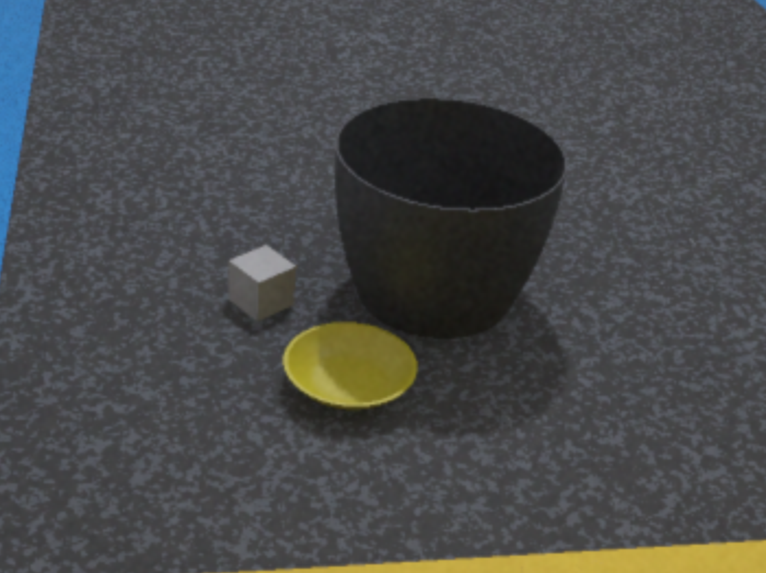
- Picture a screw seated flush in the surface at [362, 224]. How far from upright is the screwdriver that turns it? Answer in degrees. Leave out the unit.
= 84
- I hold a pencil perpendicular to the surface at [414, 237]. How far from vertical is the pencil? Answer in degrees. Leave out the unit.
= 86
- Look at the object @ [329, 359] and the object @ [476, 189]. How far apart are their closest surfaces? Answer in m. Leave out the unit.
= 0.023
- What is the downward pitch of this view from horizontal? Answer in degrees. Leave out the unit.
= 35
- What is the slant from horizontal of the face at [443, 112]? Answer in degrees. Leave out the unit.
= 88
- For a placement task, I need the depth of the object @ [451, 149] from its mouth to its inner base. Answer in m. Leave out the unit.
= 0.134
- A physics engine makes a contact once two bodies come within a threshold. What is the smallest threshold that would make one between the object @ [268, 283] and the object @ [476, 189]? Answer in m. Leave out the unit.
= 0.042
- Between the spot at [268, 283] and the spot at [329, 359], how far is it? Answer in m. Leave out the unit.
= 0.083
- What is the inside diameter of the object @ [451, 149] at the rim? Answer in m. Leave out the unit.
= 0.182
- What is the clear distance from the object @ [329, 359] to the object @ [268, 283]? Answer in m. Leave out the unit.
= 0.055
